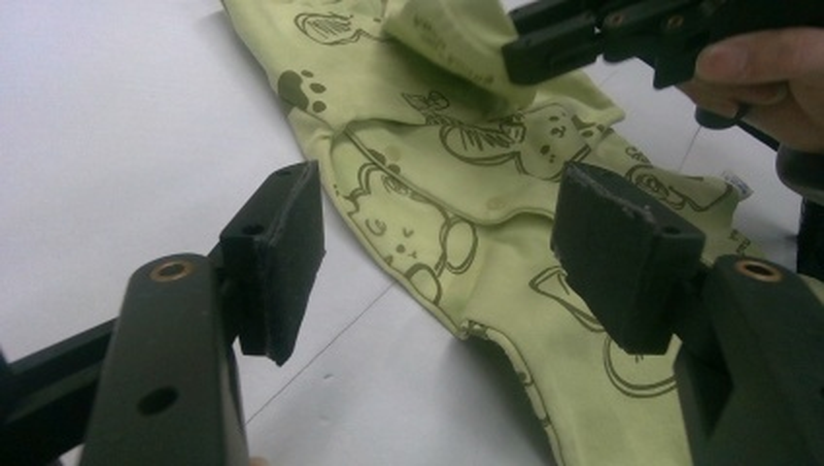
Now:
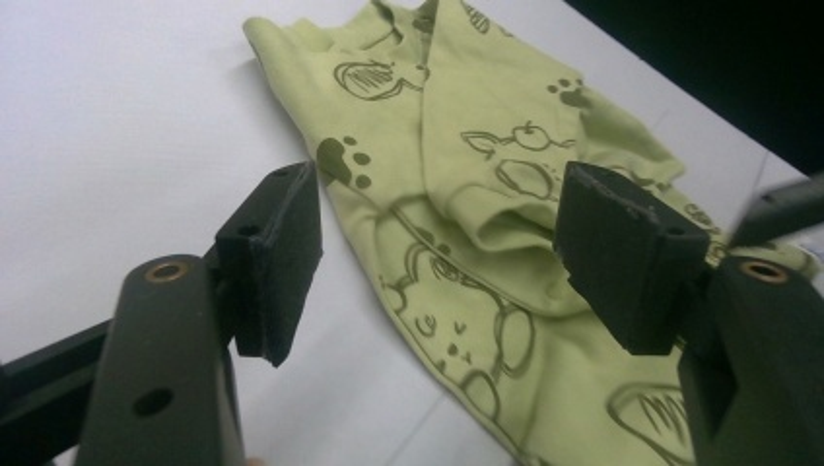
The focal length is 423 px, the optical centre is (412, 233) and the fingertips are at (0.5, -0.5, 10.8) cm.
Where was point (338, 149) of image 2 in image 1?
[296, 80]
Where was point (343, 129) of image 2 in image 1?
[301, 64]
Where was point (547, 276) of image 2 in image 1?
[489, 194]
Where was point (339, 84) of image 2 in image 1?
[299, 29]
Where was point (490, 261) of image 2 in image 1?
[438, 180]
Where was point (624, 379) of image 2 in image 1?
[549, 265]
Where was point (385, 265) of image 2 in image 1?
[340, 178]
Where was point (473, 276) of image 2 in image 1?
[421, 193]
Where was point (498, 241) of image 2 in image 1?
[447, 166]
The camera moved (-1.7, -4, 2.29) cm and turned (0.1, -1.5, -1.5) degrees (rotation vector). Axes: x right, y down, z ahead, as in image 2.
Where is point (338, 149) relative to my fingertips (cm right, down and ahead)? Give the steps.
In image 1: (296, 80)
Lens distortion: small
With the camera's turn undone = (296, 80) rotated by (-0.1, 1.5, 1.5) degrees = (312, 79)
Parallax in y = 79 - 149 = -70 px
Pixels from centre = 79 - 233 = -154 px
Depth = (focal length × move down - pixels from centre × move ahead) / parallax = (423 × (-4) - (-154) × 2.29) / (-70) = (-1692 - (-352.66)) / (-70) = -1339.34 / (-70) = 19.1 cm
Right of the camera = (x - centre x) × depth / focal length = (338 - 412) × 19.1 / 423 = -3.3 cm
Down from the camera = (y - centre y) × depth / focal length = (149 - 233) × 19.1 / 423 = -3.8 cm
Offset = (right, down, depth) - fingertips = (-3.3, -3.8, 19.1) - (0.5, -0.5, 10.8) = (-3.8, -3.3, 8.3) cm
Between the fingers? no
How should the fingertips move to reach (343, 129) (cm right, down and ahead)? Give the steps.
In image 1: (301, 64)
Lens distortion: small
With the camera's turn undone = (301, 64) rotated by (-0.1, 1.5, 1.5) degrees = (317, 63)
Parallax in y = 63 - 129 = -66 px
Pixels from centre = 63 - 233 = -170 px
Depth = (focal length × move down - pixels from centre × move ahead) / parallax = (423 × (-4) - (-170) × 2.29) / (-66) = (-1692 - (-389.3)) / (-66) = -1302.7 / (-66) = 19.7 cm
Right of the camera = (x - centre x) × depth / focal length = (343 - 412) × 19.7 / 423 = -3.2 cm
Down from the camera = (y - centre y) × depth / focal length = (129 - 233) × 19.7 / 423 = -4.8 cm
Offset = (right, down, depth) - fingertips = (-3.2, -4.8, 19.7) - (0.5, -0.5, 10.8) = (-3.7, -4.3, 8.9) cm
Between the fingers? no
